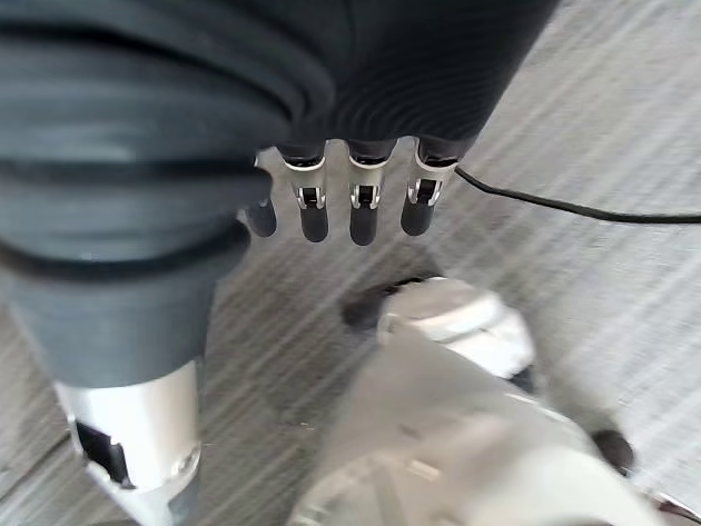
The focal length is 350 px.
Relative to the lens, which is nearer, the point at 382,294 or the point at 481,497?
the point at 481,497

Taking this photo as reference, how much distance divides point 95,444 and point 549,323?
60.5 cm

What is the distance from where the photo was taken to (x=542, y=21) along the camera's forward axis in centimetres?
7.0

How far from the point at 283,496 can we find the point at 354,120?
712mm

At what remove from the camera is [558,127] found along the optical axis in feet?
1.830

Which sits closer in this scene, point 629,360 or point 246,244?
point 246,244

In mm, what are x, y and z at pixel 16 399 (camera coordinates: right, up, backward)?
(-753, -308, -737)

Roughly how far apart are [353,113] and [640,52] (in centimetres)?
67.7

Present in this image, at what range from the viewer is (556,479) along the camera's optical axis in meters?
0.152

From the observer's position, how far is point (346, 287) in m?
0.608

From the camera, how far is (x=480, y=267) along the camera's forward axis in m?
0.572

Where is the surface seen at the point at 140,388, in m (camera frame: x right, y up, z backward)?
(-0.037, -0.022, -0.059)

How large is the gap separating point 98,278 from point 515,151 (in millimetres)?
621

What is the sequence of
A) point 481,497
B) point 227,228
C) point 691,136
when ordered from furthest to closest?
point 691,136
point 481,497
point 227,228

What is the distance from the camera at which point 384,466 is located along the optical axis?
180 millimetres

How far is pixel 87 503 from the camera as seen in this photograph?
2.279 feet

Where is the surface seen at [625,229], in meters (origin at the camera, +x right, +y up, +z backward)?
(0.400, 0.048, -0.537)

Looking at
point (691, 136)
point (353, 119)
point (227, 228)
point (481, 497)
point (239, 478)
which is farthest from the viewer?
point (239, 478)

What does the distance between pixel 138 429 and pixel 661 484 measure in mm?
729

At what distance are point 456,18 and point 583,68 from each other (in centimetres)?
64.0

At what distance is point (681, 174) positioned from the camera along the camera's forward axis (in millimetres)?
525

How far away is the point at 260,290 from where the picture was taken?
63.7cm

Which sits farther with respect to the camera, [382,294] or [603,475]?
[382,294]
